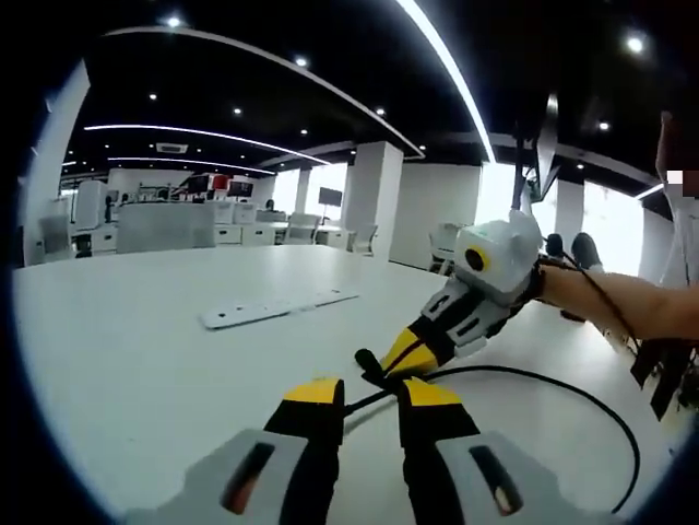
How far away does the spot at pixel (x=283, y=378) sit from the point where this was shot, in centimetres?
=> 18.4 cm.
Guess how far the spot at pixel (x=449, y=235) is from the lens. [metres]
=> 2.278 m.
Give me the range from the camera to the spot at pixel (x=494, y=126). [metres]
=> 2.738 m.
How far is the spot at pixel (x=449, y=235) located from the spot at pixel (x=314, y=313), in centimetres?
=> 219.5 cm.
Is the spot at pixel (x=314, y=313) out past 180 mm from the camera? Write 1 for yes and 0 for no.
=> 1
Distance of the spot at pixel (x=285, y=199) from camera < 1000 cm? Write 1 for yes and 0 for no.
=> 1
